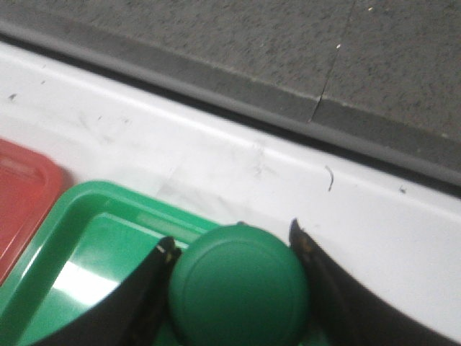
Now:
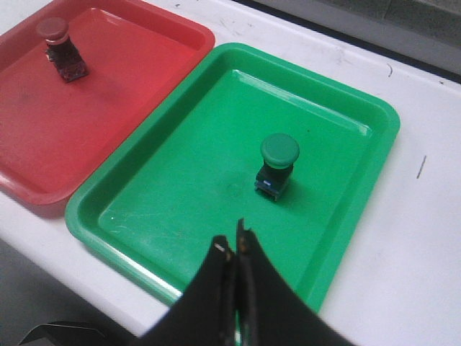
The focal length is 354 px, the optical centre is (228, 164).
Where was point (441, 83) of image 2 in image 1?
[403, 191]
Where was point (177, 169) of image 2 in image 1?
out of view
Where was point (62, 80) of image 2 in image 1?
out of view
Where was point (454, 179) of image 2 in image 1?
out of view
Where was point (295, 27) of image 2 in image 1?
[193, 115]
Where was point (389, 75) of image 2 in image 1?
[329, 187]
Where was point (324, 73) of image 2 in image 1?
[237, 198]
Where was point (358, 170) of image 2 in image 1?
out of view
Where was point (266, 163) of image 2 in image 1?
out of view
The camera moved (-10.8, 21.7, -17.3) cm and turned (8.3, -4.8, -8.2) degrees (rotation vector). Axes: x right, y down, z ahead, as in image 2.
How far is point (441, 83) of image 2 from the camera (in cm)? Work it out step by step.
Match in image 1: (403, 191)
Lens distortion: small
Corrected for the turn = (403, 191) rotated by (-8.3, 4.8, 8.2) degrees = (437, 275)
Shift in y = 275 - 83 = 192 px
Pixels from centre = 275 - 164 = 111 px
Depth = (focal length × move down - pixels from centre × move ahead) / shift = (354 × 21.7 - 111 × (-17.3)) / 192 = (7681.8 - (-1920.3)) / 192 = 9602.1 / 192 = 50.0 cm
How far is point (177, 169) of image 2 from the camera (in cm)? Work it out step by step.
Match in image 1: out of view, so can't triangulate
Depth ≈ 41.3 cm
